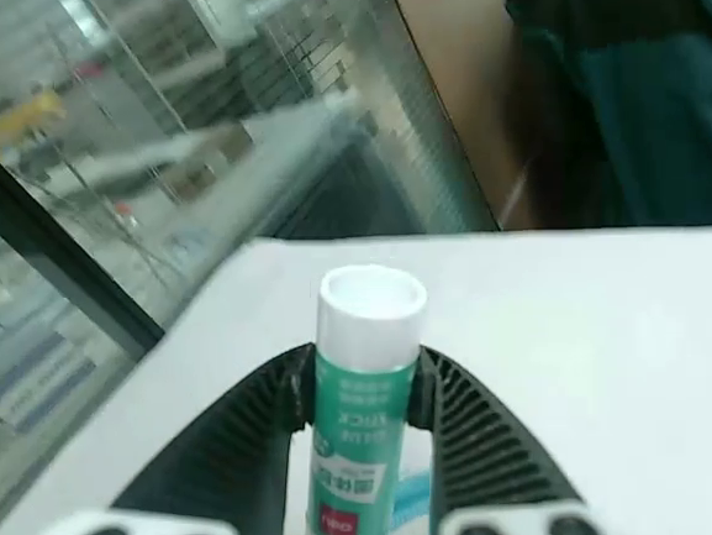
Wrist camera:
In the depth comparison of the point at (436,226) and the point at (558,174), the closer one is the point at (436,226).
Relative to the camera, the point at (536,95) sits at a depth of 1288 mm.
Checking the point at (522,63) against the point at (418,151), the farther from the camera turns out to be the point at (522,63).
